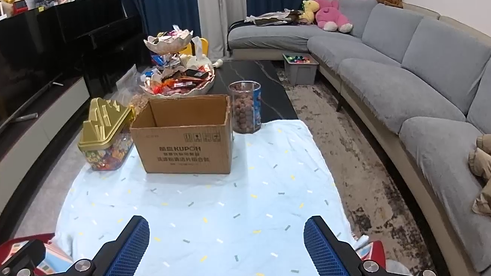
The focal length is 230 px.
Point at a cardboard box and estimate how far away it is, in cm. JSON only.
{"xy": [176, 134], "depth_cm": 51.7}
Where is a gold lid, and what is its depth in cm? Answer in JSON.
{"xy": [107, 116], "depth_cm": 62.0}
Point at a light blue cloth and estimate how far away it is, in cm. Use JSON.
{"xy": [226, 244], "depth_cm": 43.8}
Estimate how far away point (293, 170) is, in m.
0.580
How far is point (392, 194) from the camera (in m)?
0.931
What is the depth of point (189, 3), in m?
2.333
